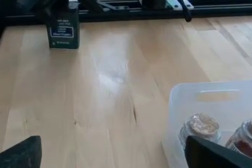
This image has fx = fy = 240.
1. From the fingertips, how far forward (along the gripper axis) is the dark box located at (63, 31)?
14.3 inches
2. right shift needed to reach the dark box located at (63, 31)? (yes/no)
no
